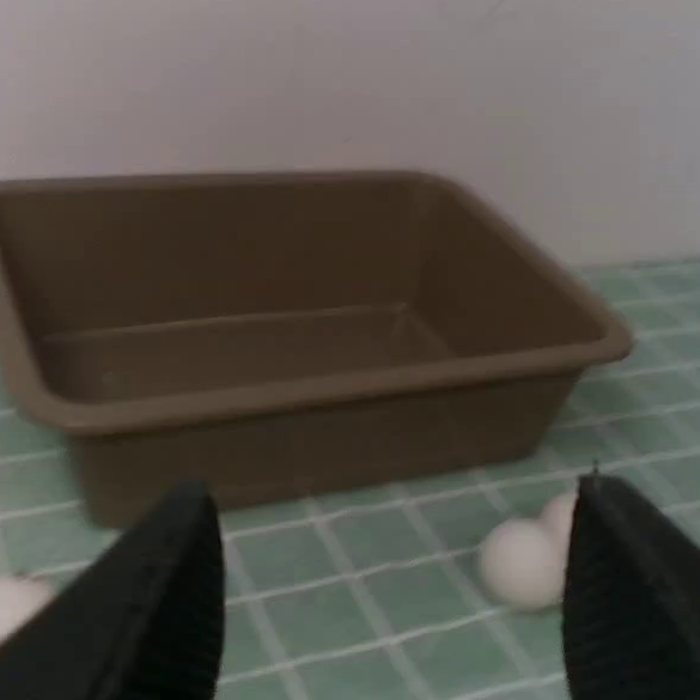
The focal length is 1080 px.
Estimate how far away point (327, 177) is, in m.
0.658
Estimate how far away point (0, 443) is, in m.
0.543
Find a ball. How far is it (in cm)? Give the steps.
Pixel: (522, 566)
Edge pixels: (521, 519), (521, 609)
Apparent size = 609 - 519 = 90 px
True size ≈ 4.0 cm
Distance = focal length · true size / apparent size = 1080 · 4.0 / 90 = 48.0 cm
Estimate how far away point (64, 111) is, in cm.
58.7
